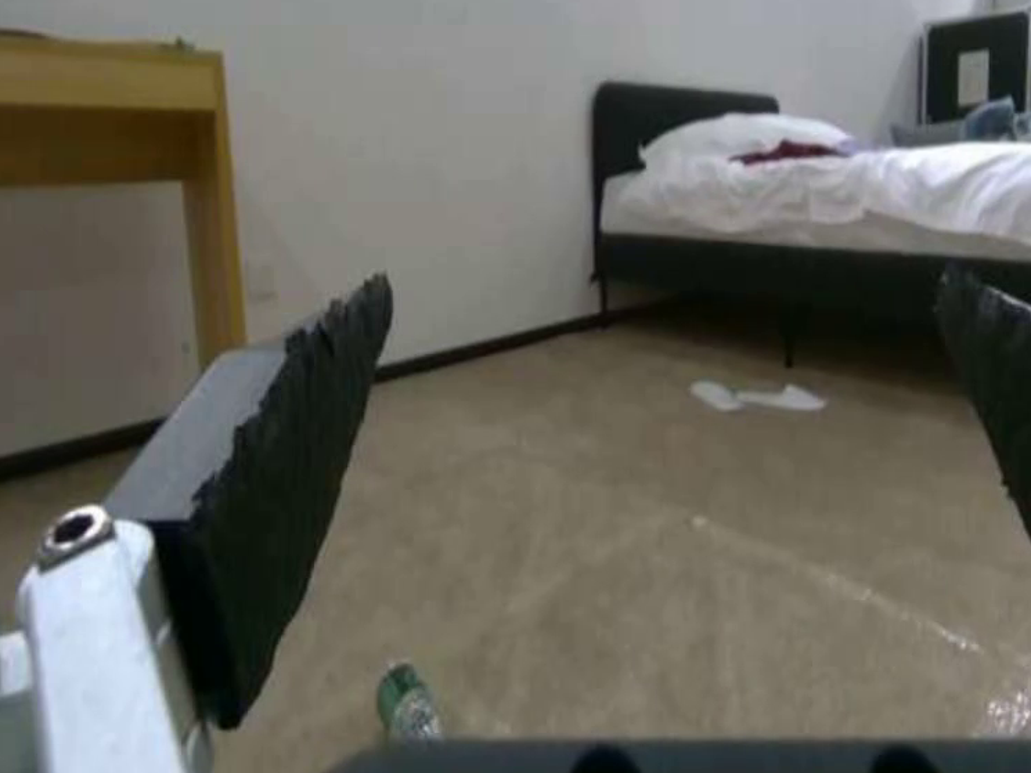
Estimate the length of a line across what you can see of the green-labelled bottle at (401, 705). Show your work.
Physical span ~ 6.9 cm
Edge pixels: (378, 713), (432, 696)
Span in pixels = sqrt((432 - 378)**2 + (713 - 696)**2) = 57 px
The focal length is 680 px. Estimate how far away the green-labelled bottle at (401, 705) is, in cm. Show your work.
Distance = focal length * physical span / span in pixels = 680 * 6.9 / 57 = 82.3 cm
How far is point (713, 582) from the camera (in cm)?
119.1
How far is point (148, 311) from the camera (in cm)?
190.8
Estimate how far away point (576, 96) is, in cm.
290.1
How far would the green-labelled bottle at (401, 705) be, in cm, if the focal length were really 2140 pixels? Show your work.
Distance = focal length * physical span / span in pixels = 2140 * 6.9 / 57 = 259.1 cm
